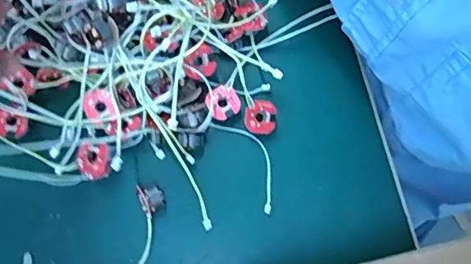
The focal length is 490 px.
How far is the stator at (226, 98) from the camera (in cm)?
29.7
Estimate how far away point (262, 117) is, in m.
0.291
